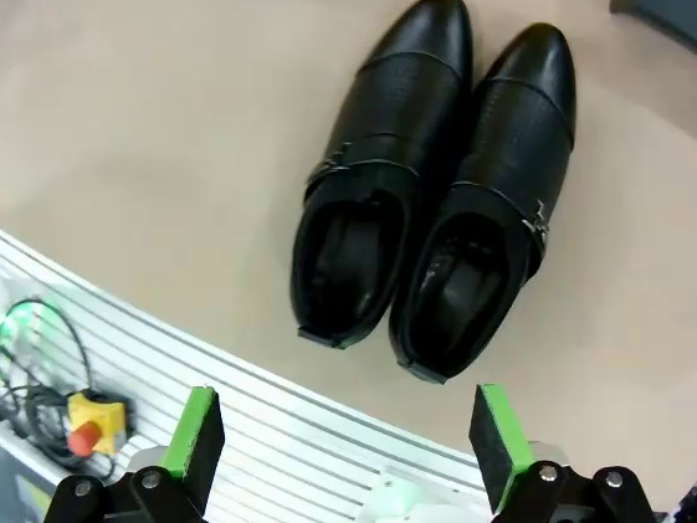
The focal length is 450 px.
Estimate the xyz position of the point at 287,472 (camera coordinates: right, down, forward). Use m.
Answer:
(-0.079, 0.278, 0.548)

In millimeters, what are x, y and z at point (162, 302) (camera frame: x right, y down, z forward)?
(-175, 38, 399)

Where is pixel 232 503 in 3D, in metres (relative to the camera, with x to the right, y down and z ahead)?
(-0.166, 0.352, 0.577)

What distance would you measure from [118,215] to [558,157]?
0.38m

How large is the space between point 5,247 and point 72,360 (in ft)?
0.76

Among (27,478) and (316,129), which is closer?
(316,129)

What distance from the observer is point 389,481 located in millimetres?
510

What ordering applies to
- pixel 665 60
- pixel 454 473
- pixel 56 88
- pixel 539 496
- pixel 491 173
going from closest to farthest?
pixel 539 496 < pixel 491 173 < pixel 665 60 < pixel 56 88 < pixel 454 473

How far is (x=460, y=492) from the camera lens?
0.49 metres

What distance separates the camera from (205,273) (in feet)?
1.27

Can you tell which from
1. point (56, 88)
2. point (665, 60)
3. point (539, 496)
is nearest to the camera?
point (539, 496)

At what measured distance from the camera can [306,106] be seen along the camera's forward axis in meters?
0.35

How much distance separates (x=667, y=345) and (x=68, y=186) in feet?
1.95

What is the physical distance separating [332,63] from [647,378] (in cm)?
37.7

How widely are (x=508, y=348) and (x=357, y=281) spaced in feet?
0.50

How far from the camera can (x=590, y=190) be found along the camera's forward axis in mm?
317

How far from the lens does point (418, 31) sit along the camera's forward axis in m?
0.29

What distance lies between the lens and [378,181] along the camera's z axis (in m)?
0.26

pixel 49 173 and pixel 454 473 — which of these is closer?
pixel 49 173

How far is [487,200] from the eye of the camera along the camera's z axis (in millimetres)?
244

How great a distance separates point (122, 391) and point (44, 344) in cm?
17.7

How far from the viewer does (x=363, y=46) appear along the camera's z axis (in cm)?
33.7

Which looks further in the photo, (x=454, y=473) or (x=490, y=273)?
(x=454, y=473)
